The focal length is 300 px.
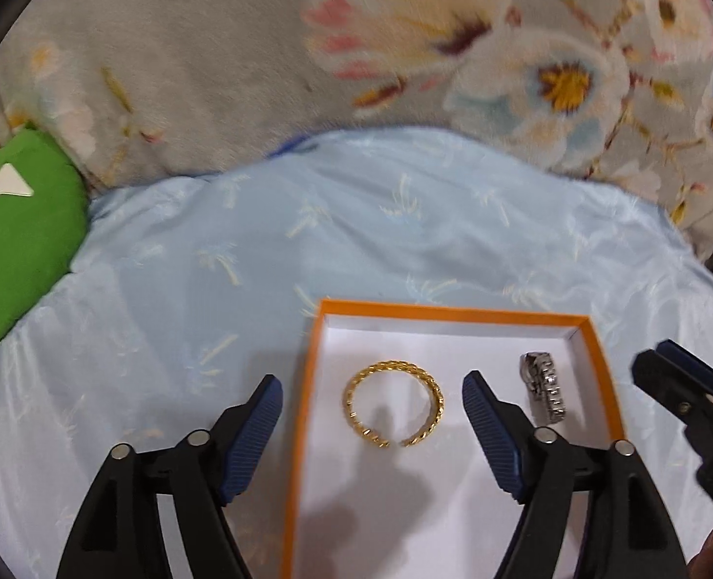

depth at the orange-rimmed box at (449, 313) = 19.0 centimeters
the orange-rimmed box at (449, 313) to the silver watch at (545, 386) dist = 8.6 centimeters
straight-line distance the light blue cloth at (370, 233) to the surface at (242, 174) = 16.4 centimeters
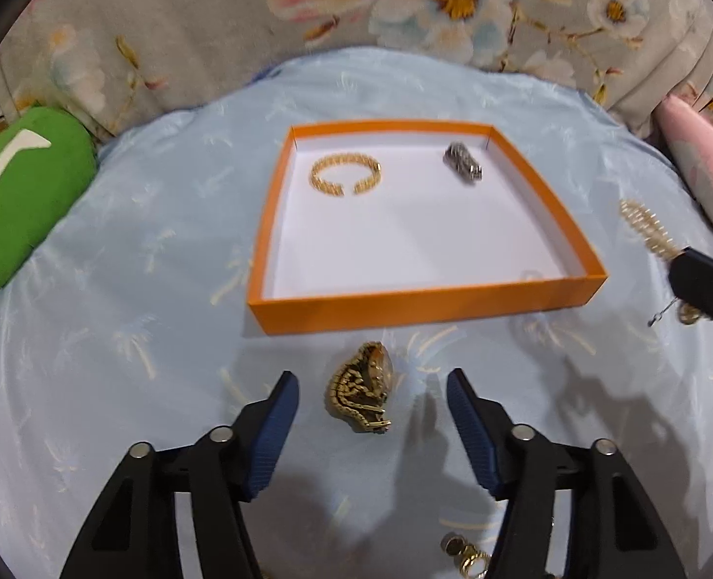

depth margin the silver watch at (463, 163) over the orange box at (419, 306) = 9.5 centimeters
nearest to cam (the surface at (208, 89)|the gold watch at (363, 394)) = The gold watch at (363, 394)
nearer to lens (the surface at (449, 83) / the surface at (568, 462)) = The surface at (568, 462)
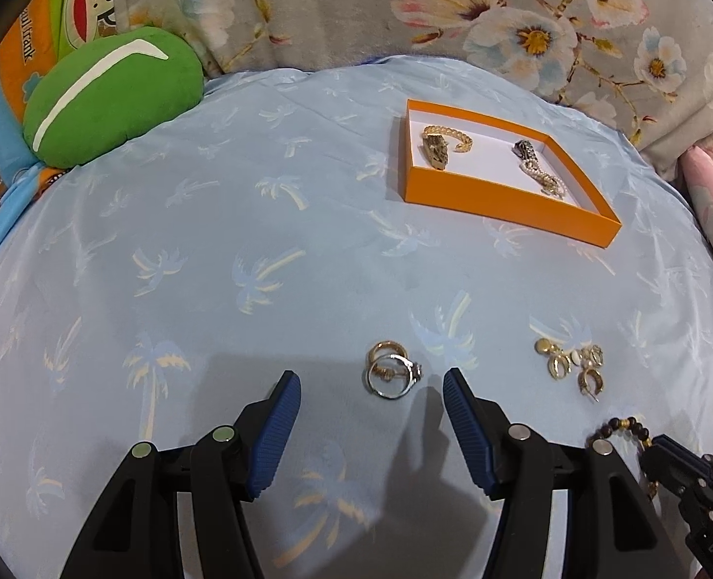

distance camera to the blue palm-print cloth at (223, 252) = 17.6 centimeters
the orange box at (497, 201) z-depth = 20.5 centimeters
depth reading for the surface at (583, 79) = 35.5 centimeters
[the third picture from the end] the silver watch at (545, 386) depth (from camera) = 16.5 centimeters
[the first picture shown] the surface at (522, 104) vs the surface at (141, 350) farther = The surface at (522, 104)
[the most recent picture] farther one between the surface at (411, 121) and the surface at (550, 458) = The surface at (411, 121)
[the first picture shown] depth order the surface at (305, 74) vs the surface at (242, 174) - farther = The surface at (242, 174)
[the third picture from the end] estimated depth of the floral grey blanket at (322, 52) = 21.0 centimeters
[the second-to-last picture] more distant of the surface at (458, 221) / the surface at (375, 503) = The surface at (458, 221)
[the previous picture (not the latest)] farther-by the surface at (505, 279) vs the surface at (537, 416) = 5.5 centimeters
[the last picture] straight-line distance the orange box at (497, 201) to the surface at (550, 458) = 19.4 centimeters
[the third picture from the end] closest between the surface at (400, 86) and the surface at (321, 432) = The surface at (321, 432)
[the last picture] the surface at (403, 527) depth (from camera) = 8.9 centimeters
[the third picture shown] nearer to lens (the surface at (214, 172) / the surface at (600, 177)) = The surface at (214, 172)
